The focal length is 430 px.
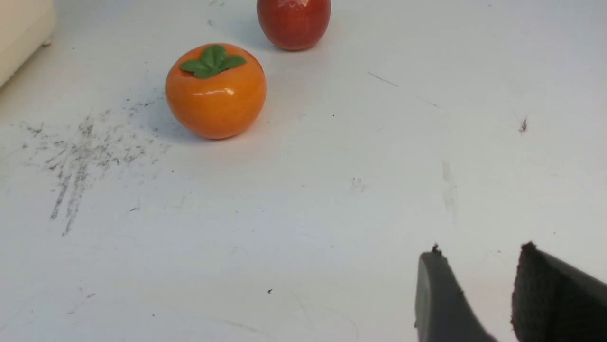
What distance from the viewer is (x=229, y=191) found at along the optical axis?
0.323 metres

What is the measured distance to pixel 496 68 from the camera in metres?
0.429

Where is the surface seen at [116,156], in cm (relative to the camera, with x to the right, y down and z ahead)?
(-16.4, -1.8, 36.2)

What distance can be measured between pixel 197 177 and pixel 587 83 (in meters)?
0.362

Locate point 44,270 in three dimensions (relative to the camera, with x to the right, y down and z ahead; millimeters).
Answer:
(-173, 59, 279)

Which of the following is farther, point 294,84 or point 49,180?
point 294,84

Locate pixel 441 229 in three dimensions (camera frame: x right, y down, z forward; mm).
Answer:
(85, 33, 284)

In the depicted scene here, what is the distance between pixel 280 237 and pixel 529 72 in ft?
0.991

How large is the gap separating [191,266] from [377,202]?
0.133 m

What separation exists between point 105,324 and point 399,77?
0.329 meters

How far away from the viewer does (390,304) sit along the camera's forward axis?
24.7cm

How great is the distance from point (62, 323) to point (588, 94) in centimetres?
44.4

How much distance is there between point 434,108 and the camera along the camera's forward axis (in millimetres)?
386

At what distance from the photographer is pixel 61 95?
44.3cm

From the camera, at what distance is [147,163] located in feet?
1.158

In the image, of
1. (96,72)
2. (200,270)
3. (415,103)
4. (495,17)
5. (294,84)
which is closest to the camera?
(200,270)

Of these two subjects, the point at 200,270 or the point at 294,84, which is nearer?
the point at 200,270

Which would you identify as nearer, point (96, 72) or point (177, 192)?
point (177, 192)

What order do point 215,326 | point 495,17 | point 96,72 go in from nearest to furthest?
point 215,326, point 96,72, point 495,17

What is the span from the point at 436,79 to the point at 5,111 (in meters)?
0.426

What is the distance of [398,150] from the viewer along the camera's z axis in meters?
0.346

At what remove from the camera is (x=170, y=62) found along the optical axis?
0.482m

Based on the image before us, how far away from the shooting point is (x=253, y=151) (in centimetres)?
35.6
